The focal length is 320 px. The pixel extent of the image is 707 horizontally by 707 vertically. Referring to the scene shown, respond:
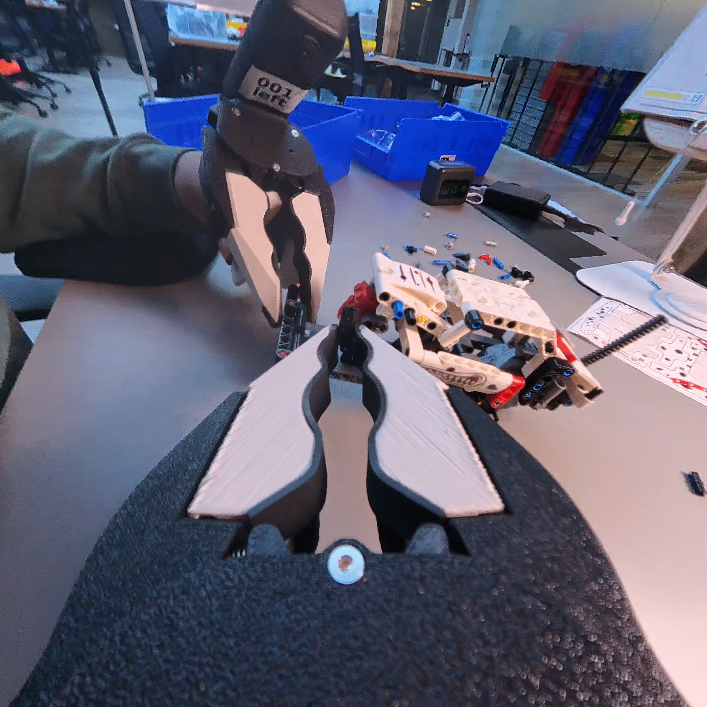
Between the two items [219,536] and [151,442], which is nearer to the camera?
[219,536]

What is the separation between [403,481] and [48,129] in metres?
0.437

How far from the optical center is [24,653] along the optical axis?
126 mm

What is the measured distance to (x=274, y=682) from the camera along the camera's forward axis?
0.039 meters

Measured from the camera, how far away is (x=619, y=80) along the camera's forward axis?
347.3 cm

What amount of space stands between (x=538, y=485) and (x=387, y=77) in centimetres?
421.6

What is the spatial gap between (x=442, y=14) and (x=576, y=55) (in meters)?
2.686

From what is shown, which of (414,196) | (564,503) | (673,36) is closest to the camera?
(564,503)

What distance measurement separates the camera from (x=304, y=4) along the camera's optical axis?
0.164 metres

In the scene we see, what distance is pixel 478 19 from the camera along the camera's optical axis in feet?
15.755

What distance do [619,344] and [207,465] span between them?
1.159ft

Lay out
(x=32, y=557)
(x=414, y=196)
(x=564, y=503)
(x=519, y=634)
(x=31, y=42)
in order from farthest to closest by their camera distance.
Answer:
(x=31, y=42) > (x=414, y=196) > (x=32, y=557) > (x=564, y=503) > (x=519, y=634)

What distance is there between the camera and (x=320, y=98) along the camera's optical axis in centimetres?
224.9

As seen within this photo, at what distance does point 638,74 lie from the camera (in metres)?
3.363

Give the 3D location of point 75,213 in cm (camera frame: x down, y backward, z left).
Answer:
(-13.3, -30.6, 26.7)

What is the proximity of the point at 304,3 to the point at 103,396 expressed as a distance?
10.22 inches

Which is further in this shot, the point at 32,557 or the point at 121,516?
the point at 32,557

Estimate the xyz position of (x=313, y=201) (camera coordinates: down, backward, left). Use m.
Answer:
(-0.113, -0.241, 0.030)

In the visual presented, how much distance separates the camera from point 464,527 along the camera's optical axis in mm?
61

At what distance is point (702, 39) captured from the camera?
1.078ft

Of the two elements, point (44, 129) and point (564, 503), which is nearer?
point (564, 503)

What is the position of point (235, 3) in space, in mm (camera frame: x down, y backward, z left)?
(-1934, -1805, 653)

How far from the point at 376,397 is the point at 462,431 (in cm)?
2.9
